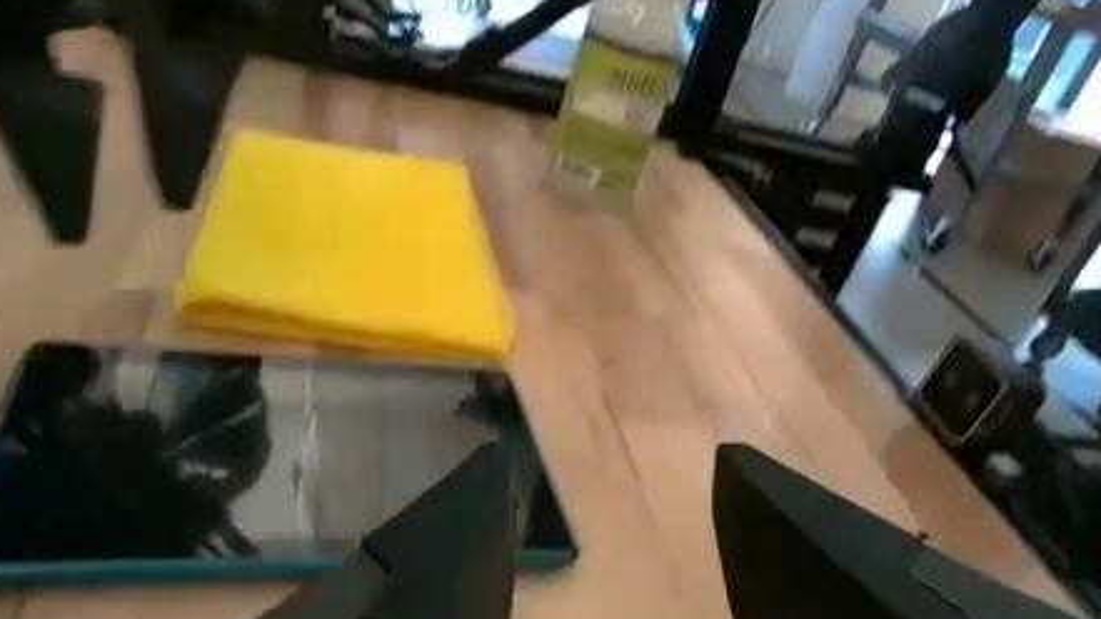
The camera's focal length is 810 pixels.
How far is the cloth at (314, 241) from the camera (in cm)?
41.6
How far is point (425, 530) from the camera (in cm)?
7.8
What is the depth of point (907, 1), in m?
3.174
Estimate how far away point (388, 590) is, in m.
0.066
